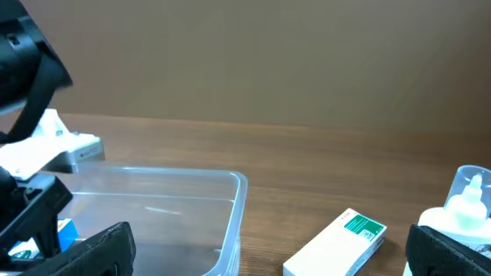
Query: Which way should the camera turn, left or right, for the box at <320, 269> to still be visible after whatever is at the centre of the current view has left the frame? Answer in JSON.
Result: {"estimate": "right"}
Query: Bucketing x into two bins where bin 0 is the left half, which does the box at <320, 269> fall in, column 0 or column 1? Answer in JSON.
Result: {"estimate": "column 1"}
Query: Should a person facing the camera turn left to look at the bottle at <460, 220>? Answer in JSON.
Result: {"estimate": "yes"}
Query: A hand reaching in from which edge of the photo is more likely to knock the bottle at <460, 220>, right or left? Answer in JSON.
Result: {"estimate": "right"}
